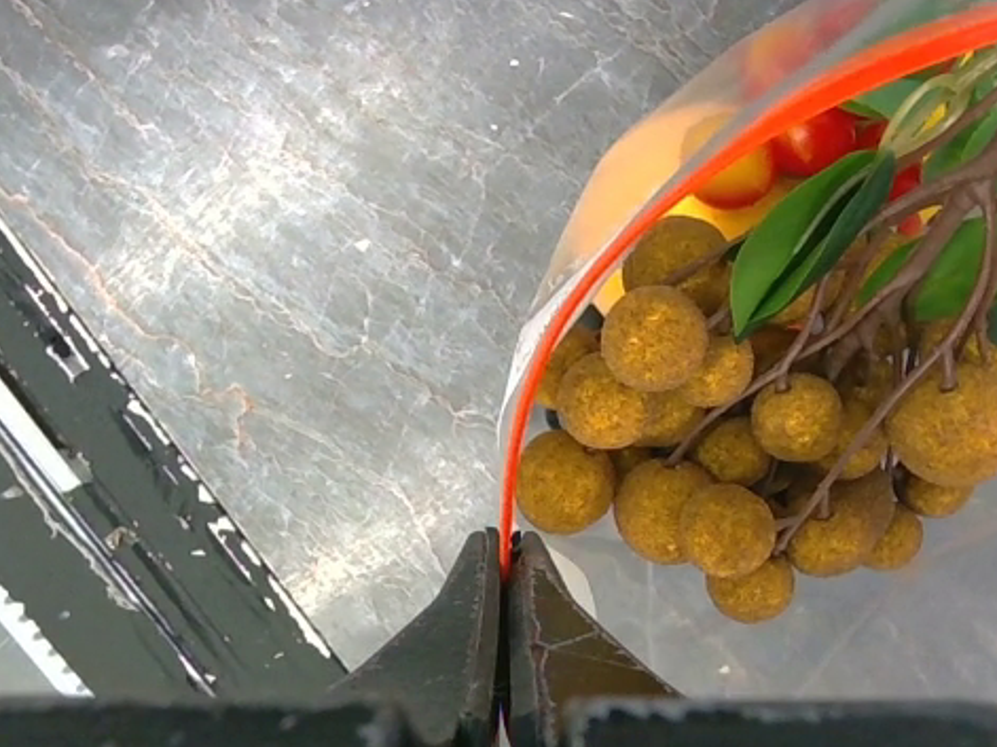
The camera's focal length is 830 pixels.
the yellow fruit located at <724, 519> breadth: 2.0 cm
